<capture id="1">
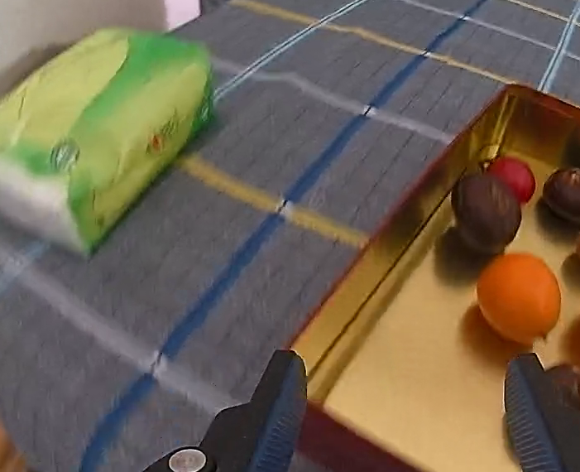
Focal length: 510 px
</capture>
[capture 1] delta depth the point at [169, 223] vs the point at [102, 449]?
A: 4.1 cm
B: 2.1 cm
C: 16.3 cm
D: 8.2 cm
D
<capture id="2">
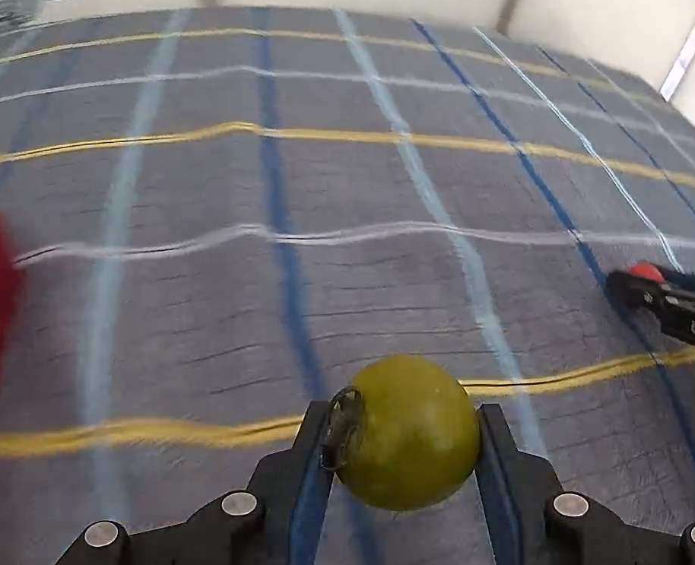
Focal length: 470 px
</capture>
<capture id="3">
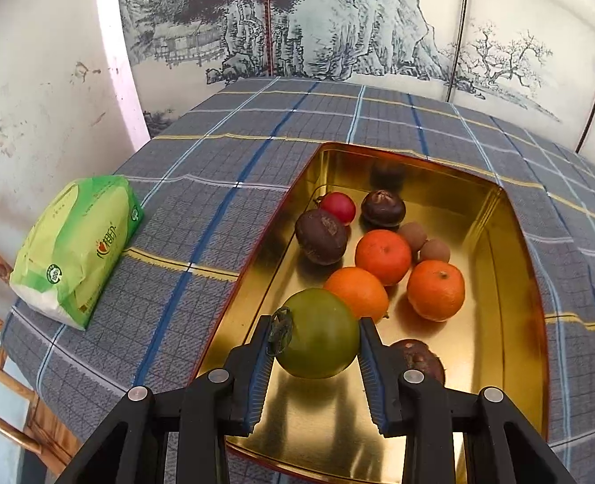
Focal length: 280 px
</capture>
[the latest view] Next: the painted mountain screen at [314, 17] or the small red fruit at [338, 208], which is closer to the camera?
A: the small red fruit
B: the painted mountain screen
A
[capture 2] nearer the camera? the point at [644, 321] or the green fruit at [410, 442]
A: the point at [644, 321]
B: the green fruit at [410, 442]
B
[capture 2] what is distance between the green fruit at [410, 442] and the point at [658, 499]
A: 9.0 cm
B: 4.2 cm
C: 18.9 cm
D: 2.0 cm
C
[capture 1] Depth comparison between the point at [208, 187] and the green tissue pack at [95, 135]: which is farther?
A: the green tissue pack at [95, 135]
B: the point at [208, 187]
B
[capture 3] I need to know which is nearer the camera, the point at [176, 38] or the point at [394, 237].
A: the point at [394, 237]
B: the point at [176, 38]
A
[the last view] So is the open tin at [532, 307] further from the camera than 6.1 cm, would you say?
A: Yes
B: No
A
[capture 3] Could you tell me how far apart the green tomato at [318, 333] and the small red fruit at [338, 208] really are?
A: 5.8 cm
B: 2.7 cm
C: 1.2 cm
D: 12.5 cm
D
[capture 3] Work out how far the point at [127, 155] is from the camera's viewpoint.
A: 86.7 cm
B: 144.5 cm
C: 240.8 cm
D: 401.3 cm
A
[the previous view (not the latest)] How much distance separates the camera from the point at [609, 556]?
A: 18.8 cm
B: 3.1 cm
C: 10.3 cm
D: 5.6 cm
D
